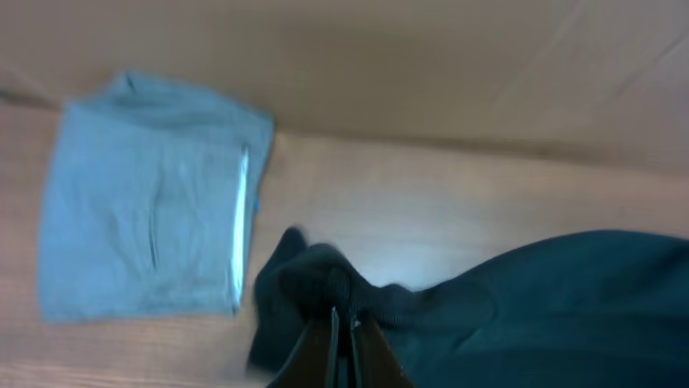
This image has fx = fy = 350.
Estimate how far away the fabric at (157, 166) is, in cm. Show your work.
Physical size: about 31.1 cm
Edge pixels: (128, 316), (175, 81)
Size in pixels = sqrt((175 - 128)^2 + (316 - 81)^2) = 240 px
Distance from the camera = focal length * physical size / size in pixels = 350 * 31.1 / 240 = 45.4 cm
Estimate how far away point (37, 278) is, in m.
0.424
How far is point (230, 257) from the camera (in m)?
0.442
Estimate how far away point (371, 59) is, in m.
0.416
